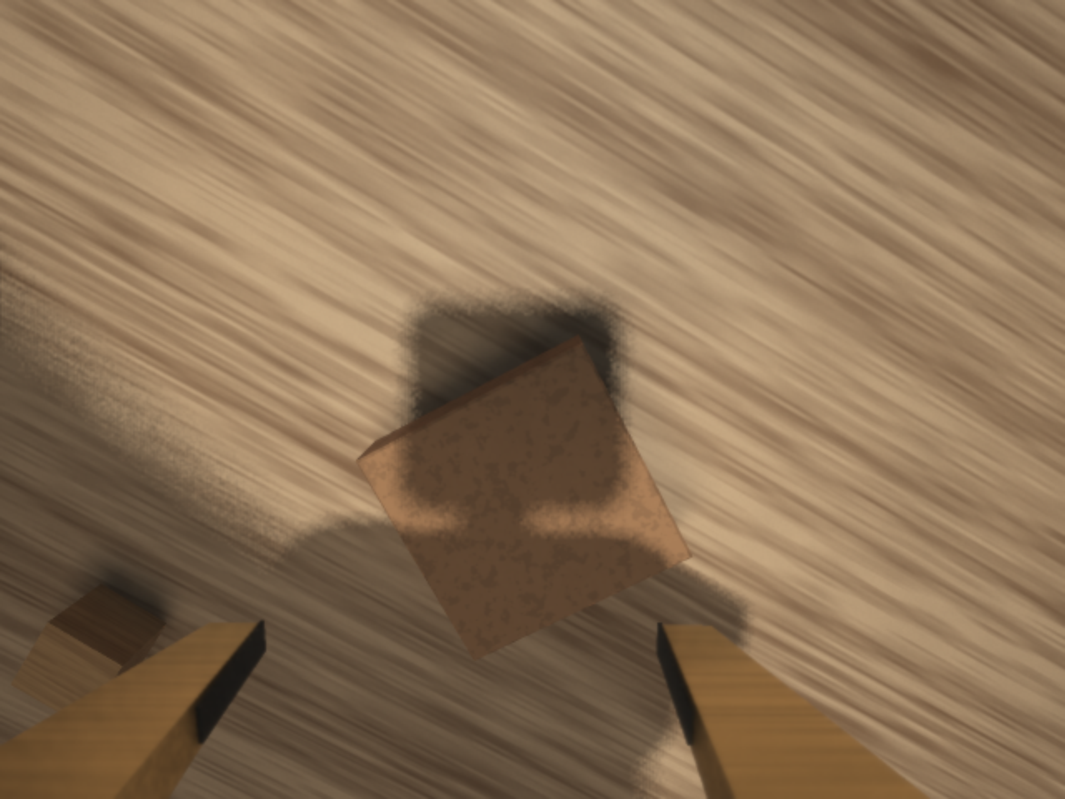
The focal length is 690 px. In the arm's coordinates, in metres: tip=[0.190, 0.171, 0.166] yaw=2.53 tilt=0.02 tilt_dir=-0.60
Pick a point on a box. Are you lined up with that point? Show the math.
Box: pixel (525, 500)
Where the gripper would land: (492, 494)
Offset right in the picture: about 0.009 m
Offset up in the picture: about -0.001 m
Picture right, in the arm's axes = (cos(yaw), sin(yaw)) = (cos(2.53), sin(2.53)) = (-0.819, 0.574)
Picture up, in the arm's axes = (-sin(yaw), cos(yaw)) = (-0.574, -0.819)
Move = offset right * picture right + offset up * picture up = 0.009 * (-0.819, 0.574) + (-0.001) * (-0.574, -0.819) = (-0.007, 0.006) m
Goal = tip + move = (0.190, 0.171) + (-0.007, 0.006) = (0.183, 0.177) m
Distance to move = sqrt((-0.007)^2 + 0.006^2) = 0.009 m
Lined up (within 0.02 m)? 0.009 < 0.02, so yes
